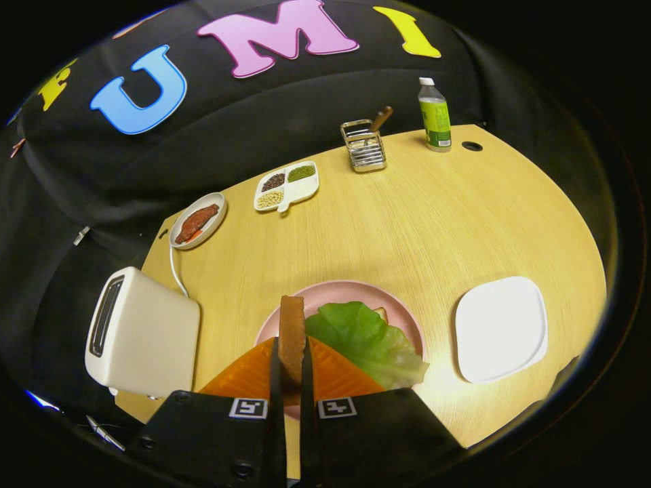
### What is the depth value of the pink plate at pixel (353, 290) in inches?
10.5

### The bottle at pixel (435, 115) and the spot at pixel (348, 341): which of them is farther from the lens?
bottle at pixel (435, 115)

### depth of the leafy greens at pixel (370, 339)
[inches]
8.0

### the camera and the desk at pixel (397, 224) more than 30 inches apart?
no

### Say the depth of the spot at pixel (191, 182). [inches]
24.6

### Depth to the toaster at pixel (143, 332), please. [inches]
7.6

